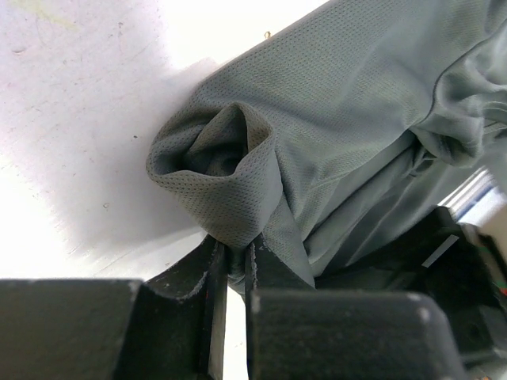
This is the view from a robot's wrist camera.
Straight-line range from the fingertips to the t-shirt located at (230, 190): 1.9 in.
